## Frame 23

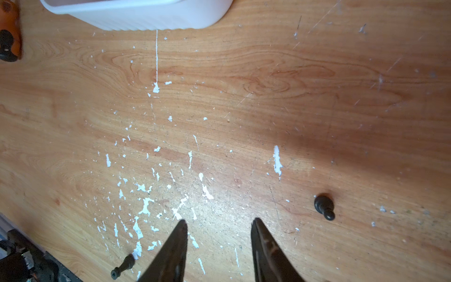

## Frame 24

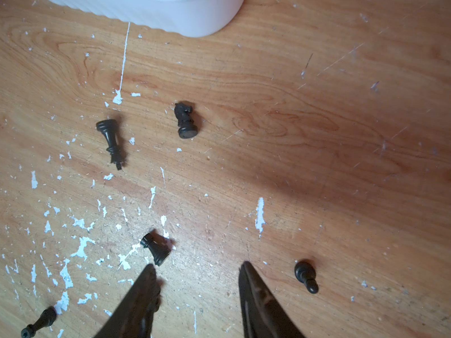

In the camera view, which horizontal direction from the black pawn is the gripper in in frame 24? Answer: left
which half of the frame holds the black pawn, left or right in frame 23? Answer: right
